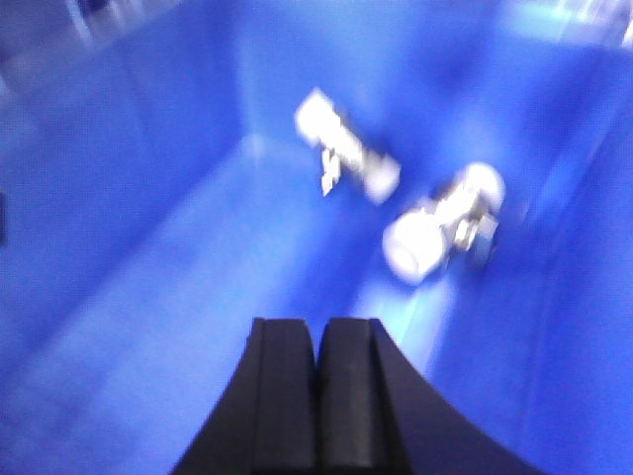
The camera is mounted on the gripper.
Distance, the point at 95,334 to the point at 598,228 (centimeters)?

36.3 centimeters

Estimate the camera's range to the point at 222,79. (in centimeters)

38.1 centimeters

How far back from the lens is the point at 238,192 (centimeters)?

42.8 centimeters

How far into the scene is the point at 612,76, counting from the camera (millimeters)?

344 millimeters

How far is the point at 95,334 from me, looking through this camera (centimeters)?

33.7 centimeters

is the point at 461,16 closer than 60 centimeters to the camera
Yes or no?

yes

